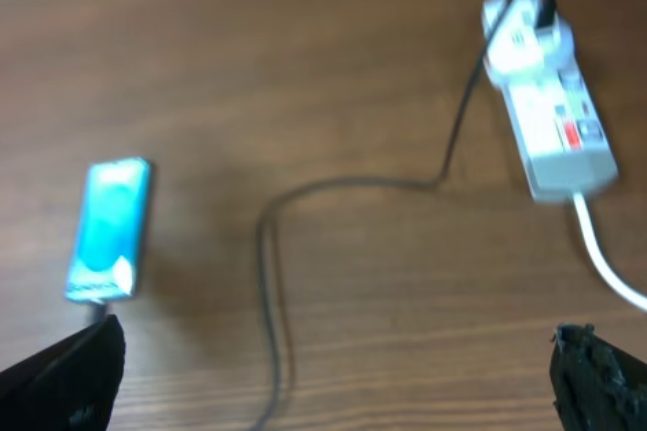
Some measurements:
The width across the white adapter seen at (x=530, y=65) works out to 67 mm.
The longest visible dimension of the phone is 147 mm.
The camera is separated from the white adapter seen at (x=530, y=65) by 367 mm.
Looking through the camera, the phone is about 419 mm away.
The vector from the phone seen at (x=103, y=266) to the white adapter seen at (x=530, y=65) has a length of 424 mm.
